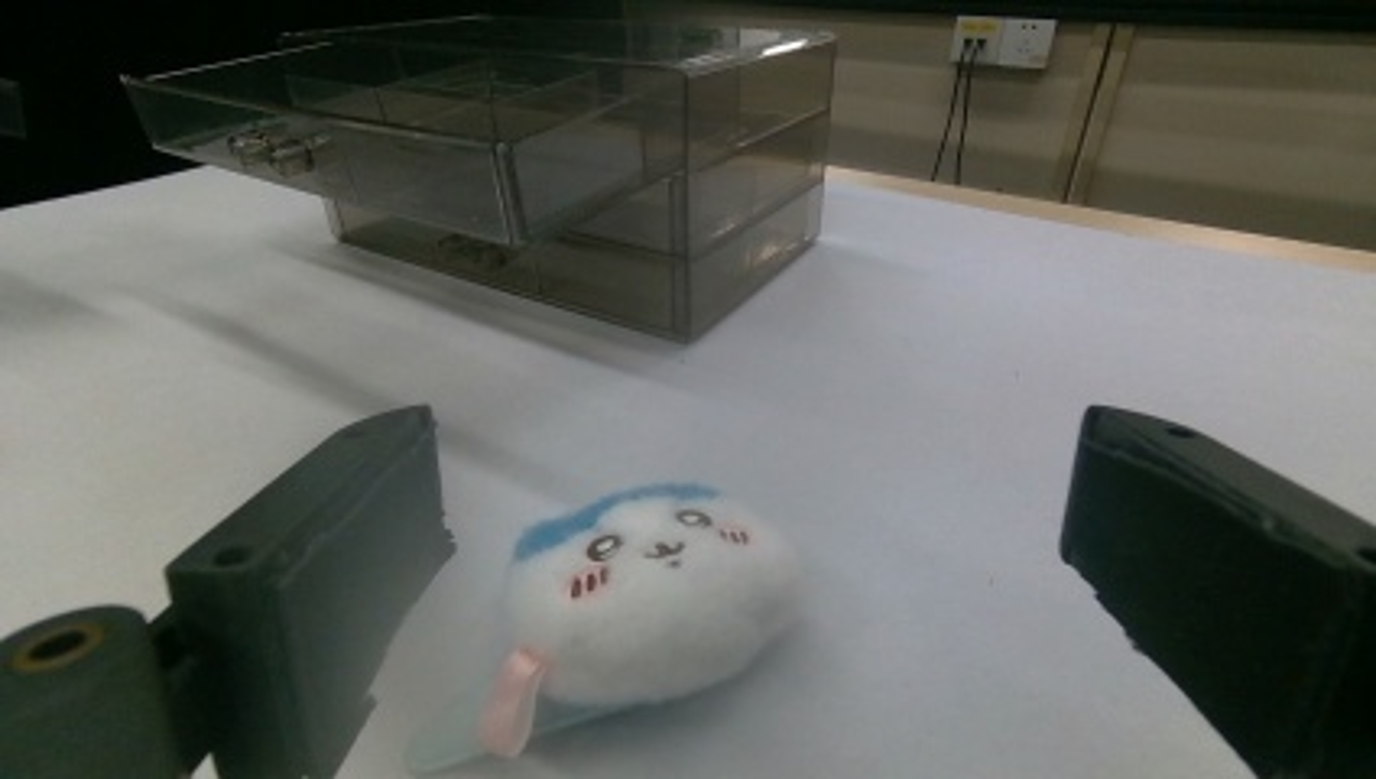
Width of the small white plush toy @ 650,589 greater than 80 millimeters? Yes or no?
No.

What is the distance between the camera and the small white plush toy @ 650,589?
About 14.1 centimeters.

